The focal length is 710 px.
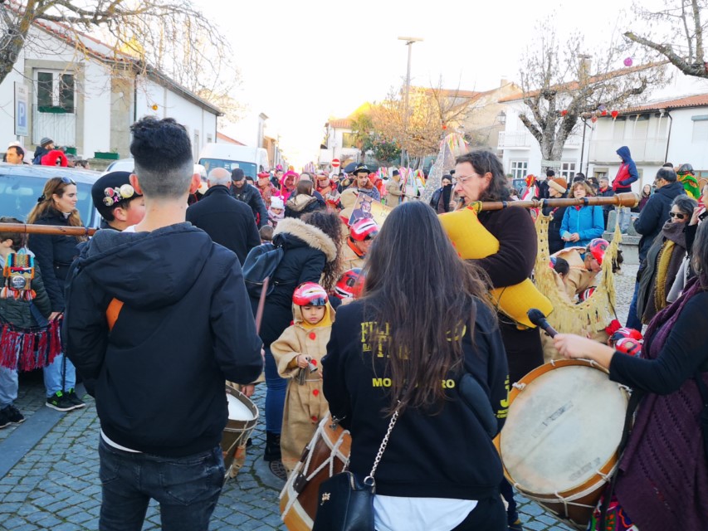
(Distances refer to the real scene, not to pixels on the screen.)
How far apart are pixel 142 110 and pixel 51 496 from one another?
28393 mm

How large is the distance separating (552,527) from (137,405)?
292 centimetres

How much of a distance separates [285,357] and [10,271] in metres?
2.29

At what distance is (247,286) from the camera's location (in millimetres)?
4911

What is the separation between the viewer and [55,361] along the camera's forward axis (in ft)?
19.2

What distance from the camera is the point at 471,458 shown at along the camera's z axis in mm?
2230

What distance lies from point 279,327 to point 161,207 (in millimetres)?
2550

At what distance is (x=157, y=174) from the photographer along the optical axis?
2469mm

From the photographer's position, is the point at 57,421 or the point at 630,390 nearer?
the point at 630,390

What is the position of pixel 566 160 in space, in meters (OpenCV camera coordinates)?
(16.19, -8.00, 54.11)

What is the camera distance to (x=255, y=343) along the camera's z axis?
8.23 feet

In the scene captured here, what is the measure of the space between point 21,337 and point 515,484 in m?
3.83

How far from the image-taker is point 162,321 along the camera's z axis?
94.8 inches

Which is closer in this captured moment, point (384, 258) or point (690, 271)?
point (384, 258)

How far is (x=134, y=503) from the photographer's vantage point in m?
2.61

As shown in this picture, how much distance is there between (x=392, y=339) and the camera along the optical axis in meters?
2.23

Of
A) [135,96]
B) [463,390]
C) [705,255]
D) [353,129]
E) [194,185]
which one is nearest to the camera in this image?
[463,390]

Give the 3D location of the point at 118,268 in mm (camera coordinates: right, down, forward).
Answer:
(-770, 9, 2331)

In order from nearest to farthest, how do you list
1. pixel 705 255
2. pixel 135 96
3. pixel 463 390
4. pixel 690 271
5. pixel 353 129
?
pixel 463 390, pixel 705 255, pixel 690 271, pixel 135 96, pixel 353 129

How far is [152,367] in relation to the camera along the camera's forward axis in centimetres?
241

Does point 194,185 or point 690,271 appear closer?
point 690,271

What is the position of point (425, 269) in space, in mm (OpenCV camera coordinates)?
(231, 12, 2299)

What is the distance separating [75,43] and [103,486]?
13.8 meters
